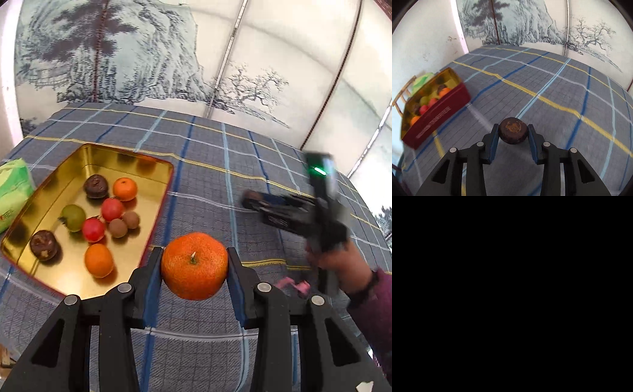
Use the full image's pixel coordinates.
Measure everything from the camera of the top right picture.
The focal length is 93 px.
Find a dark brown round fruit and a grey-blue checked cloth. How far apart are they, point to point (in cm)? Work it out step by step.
Dark brown round fruit: at (512, 130), depth ~ 10.9 cm
Grey-blue checked cloth: at (542, 84), depth ~ 21.3 cm
Offset in the image plane ~ 10.5 cm
Depth offset = 21.3 - 10.9 = 10.4 cm
Total distance = sqrt(offset in the image plane**2 + depth offset**2) = sqrt(10.5**2 + 10.4**2) = 14.8 cm
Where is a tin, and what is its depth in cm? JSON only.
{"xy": [435, 108], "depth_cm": 14.0}
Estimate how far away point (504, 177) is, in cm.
9.5
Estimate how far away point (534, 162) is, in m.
0.106
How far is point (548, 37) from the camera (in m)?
0.415
